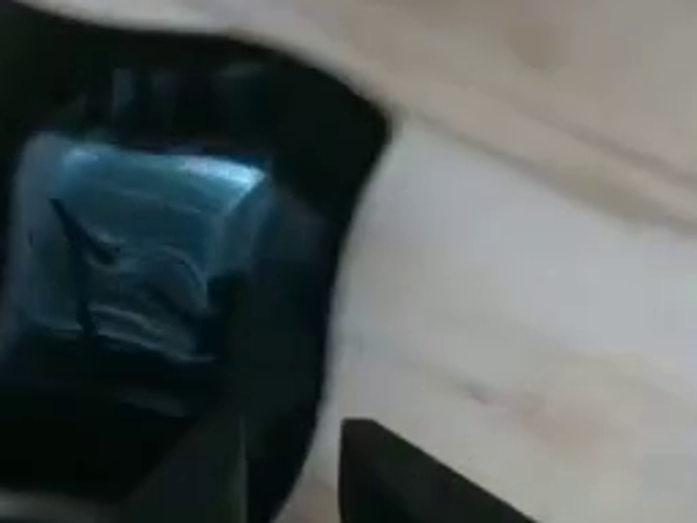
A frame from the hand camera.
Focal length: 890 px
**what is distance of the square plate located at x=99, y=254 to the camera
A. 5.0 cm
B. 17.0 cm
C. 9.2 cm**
B

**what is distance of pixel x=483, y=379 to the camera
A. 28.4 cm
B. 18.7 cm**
B

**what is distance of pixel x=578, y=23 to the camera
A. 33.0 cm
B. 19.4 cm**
B

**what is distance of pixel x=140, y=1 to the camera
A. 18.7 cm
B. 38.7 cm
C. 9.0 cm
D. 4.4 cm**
A

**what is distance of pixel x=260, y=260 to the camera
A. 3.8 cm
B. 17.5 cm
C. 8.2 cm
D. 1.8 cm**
B

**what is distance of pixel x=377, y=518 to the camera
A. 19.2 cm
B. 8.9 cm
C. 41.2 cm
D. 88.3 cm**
B

